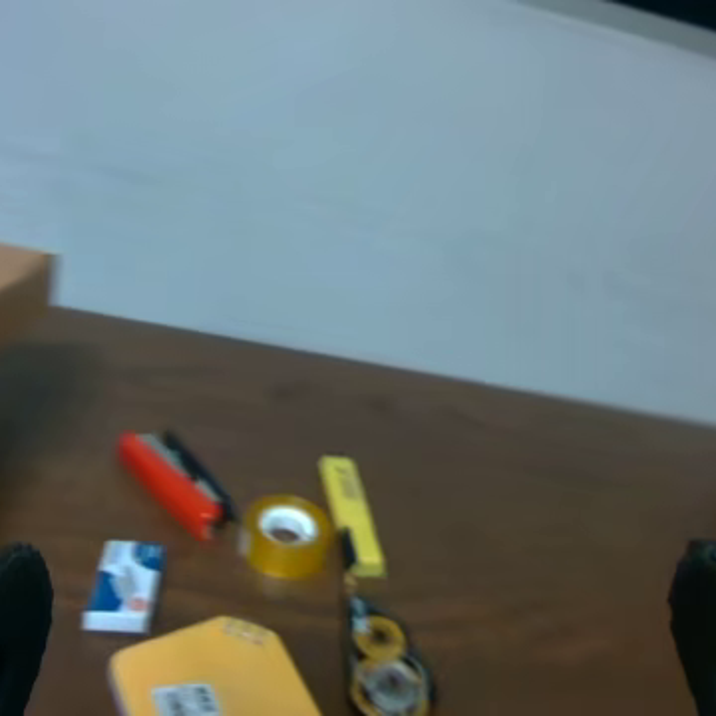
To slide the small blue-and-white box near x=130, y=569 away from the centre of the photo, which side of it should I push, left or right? right
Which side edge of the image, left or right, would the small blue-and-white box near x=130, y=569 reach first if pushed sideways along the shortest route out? left
